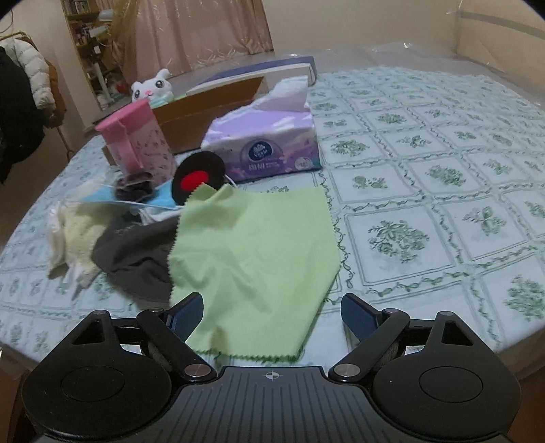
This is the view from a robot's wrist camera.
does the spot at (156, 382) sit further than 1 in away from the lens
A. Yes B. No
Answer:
A
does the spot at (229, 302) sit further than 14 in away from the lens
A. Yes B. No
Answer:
B
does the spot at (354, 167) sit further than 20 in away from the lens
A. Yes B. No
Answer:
B
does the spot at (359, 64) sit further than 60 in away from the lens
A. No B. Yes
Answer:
A
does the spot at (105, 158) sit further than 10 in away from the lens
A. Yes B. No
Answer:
A
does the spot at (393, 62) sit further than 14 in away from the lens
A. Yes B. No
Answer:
A
